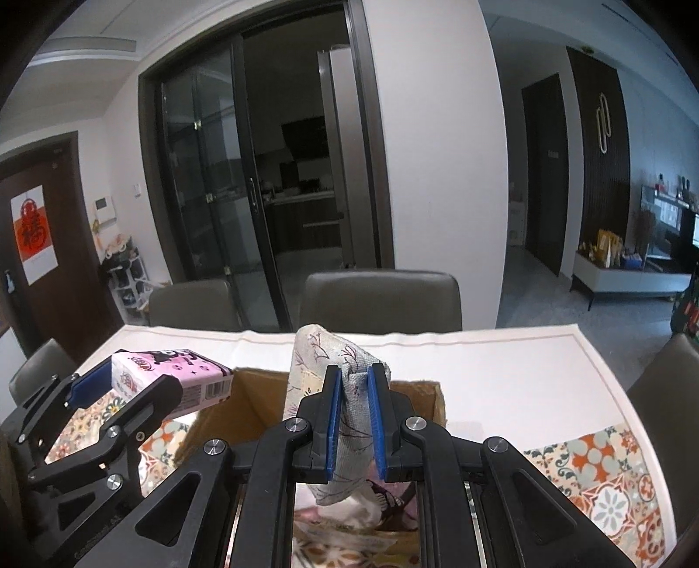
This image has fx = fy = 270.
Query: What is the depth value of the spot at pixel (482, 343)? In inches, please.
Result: About 19.4 in.
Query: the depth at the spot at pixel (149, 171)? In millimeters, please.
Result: About 1256 mm.
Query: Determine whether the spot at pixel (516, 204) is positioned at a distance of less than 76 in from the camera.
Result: No.
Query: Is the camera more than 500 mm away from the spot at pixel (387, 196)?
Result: Yes.
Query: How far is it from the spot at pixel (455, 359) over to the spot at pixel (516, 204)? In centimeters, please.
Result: About 316.3 cm.
